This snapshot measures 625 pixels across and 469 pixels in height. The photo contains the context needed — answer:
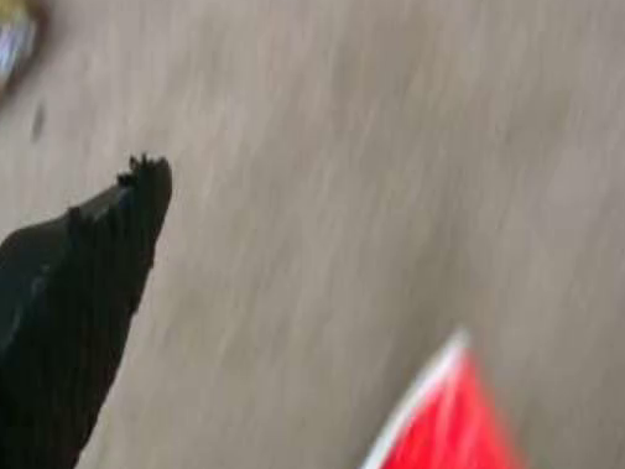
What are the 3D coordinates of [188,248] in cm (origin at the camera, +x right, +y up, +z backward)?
(-6.1, -0.5, -31.5)

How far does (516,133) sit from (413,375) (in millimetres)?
111

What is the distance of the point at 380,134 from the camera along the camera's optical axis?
31.7cm

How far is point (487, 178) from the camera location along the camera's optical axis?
301mm

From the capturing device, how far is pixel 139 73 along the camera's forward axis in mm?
352

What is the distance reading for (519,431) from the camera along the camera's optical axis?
10.43 inches

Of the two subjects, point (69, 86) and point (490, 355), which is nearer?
point (490, 355)

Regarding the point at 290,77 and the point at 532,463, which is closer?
the point at 532,463

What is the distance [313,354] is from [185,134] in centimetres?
11.8

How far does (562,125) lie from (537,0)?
0.063 m

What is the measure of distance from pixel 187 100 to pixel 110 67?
5.1 centimetres

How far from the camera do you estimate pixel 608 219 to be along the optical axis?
0.285 meters

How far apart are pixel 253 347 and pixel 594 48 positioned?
0.715 feet

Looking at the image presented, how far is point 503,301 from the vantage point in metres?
0.282

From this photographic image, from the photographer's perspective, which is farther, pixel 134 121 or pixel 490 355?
pixel 134 121

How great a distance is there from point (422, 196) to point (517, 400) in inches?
3.45

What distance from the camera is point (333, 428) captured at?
0.277 m

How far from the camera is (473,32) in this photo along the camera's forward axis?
1.074 feet

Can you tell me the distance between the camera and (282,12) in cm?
35.0

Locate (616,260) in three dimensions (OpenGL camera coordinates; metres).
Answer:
(0.148, -0.010, -0.279)

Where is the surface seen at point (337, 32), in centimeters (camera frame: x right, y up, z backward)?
(1.5, 8.6, -34.1)
